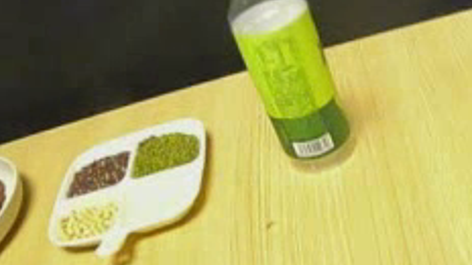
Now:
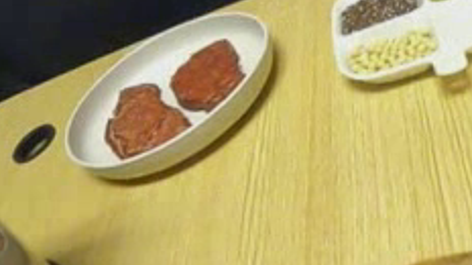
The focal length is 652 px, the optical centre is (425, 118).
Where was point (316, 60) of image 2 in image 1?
[45, 215]
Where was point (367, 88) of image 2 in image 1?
[66, 249]
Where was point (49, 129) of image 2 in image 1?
out of view
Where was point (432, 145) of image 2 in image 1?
out of view
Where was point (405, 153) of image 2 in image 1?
out of view
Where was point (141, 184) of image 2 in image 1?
out of view
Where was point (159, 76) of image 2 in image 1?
out of view
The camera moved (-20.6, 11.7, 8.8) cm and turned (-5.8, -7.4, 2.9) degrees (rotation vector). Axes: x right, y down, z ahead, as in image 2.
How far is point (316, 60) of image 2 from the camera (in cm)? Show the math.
In image 1: (45, 215)
Lens distortion: too large to triangulate
Depth ≈ 53.9 cm
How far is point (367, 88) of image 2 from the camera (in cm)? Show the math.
In image 1: (66, 249)
Lens distortion: too large to triangulate
Depth ≈ 48.0 cm
